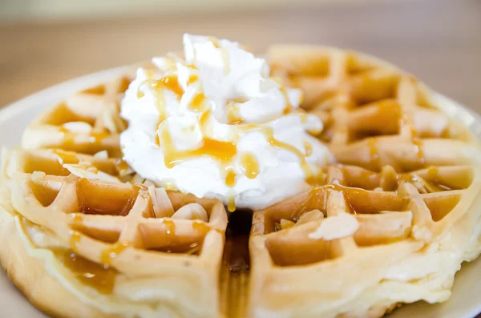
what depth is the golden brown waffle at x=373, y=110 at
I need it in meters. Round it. 0.29 m
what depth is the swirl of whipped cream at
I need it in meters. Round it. 0.24 m
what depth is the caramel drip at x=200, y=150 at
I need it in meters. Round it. 0.24 m
